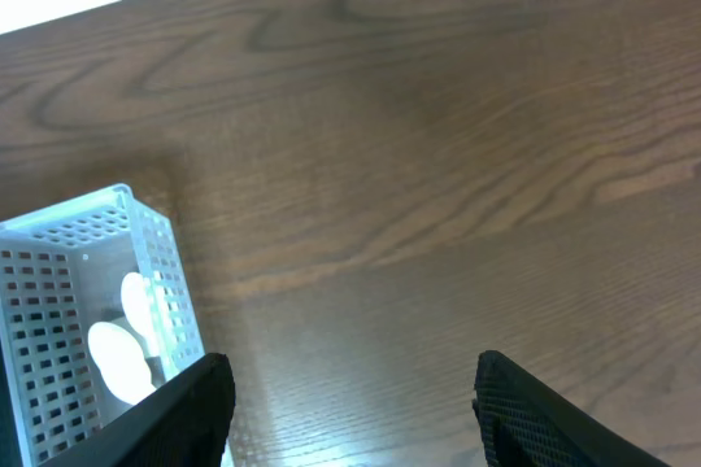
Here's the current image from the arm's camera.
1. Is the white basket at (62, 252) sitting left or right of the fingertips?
left
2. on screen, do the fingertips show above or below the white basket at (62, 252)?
below
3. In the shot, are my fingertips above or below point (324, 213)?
below
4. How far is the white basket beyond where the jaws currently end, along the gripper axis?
28.2 cm
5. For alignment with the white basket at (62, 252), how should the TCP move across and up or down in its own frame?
left by 27.4 cm; down by 11.3 cm
